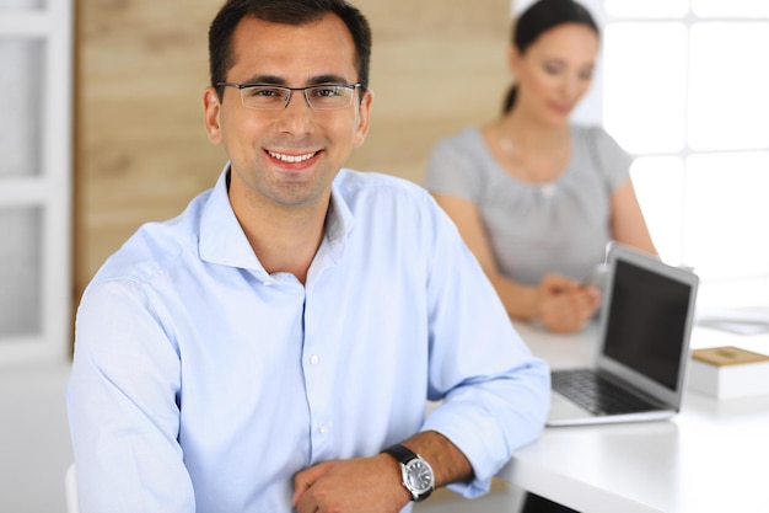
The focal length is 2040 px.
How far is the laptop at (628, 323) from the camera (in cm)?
231.1
